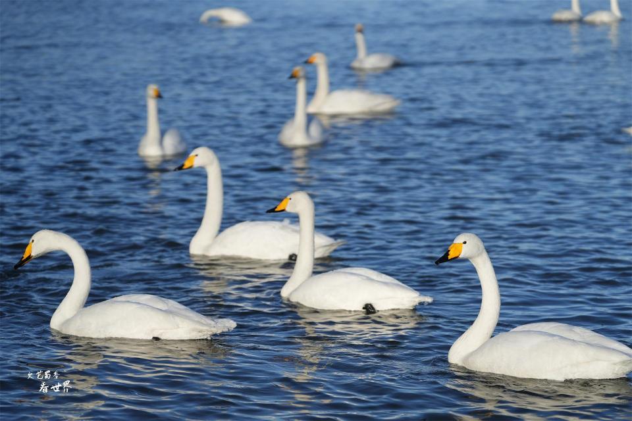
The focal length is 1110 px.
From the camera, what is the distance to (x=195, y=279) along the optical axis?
13.5 metres

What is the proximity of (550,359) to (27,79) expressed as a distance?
23.7 m

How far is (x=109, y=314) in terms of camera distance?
10852 millimetres

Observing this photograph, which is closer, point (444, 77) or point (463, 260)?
point (463, 260)

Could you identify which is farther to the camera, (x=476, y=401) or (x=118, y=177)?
(x=118, y=177)

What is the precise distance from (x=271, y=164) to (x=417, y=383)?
11.2m

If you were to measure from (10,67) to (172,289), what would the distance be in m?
21.8

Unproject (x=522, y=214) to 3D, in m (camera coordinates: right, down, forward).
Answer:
(3.02, 0.06, 16.25)

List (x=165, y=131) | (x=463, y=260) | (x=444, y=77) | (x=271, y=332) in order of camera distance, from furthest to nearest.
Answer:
1. (x=444, y=77)
2. (x=165, y=131)
3. (x=463, y=260)
4. (x=271, y=332)

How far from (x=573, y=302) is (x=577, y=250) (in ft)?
7.37

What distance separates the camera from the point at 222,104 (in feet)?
87.6

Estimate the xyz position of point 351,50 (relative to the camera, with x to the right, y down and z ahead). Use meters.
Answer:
(1.20, -5.33, 37.06)

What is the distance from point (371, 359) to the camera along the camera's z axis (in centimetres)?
1035

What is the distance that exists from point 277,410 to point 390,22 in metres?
36.0

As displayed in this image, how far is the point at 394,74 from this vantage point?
3219 centimetres

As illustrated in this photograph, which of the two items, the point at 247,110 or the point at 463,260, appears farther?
the point at 247,110

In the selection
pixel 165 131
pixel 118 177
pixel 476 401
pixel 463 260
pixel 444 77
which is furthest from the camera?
pixel 444 77

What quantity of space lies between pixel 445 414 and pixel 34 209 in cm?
964

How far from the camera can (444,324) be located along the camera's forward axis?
11.5 meters

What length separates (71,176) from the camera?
1927 cm

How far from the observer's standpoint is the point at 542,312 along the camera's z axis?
11.8 meters

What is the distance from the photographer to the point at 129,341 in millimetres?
10859

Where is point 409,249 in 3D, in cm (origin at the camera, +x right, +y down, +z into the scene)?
(123, 51, 1453)
